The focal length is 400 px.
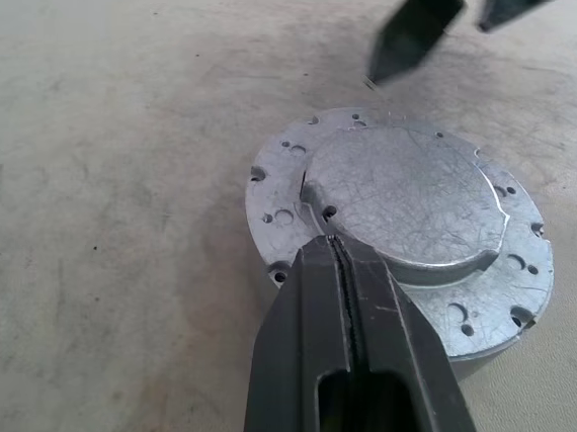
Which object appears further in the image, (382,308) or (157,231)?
(157,231)

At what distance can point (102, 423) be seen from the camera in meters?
0.109

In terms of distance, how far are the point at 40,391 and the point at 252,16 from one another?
0.884 feet

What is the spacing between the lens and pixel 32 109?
0.201 metres

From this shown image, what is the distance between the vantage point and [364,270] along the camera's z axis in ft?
0.243

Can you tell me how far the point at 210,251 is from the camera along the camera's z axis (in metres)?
0.152

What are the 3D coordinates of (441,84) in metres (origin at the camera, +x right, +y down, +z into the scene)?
(0.099, -0.085, 0.255)

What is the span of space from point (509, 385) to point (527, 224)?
0.054 metres

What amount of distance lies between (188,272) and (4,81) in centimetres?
16.5

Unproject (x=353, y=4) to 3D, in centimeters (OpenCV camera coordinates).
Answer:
(5.4, -17.4, 32.5)

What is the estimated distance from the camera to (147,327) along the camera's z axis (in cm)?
12.9

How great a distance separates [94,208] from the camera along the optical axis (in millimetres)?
160

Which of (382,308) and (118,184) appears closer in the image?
(382,308)

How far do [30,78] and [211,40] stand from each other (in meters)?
0.108

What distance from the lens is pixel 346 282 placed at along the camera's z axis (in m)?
0.072

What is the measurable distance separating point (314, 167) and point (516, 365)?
9.7cm

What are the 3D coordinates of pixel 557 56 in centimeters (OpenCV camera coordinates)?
(20.8, -12.4, 30.2)

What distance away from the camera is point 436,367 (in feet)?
0.192

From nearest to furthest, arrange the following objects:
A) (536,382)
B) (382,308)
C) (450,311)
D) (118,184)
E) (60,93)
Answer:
(382,308) → (450,311) → (536,382) → (118,184) → (60,93)

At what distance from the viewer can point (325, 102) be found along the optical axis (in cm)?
22.8

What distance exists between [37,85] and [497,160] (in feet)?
0.820

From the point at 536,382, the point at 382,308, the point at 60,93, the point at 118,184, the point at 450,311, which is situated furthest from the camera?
the point at 60,93

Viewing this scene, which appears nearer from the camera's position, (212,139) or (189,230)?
(189,230)
